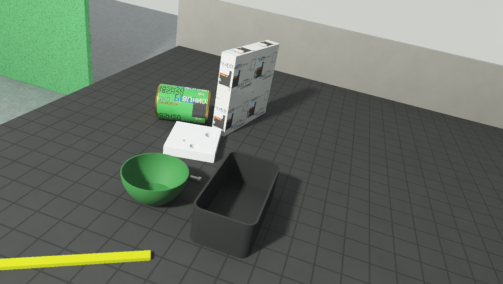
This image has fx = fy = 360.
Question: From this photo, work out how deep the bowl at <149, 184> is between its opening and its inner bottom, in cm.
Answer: 4.4

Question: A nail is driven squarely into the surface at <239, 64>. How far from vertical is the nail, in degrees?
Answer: 90

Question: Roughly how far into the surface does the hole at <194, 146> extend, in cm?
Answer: 0.8

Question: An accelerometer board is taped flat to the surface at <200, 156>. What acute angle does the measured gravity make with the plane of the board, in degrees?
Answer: 0

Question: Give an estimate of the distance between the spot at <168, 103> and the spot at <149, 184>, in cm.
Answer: 21.9

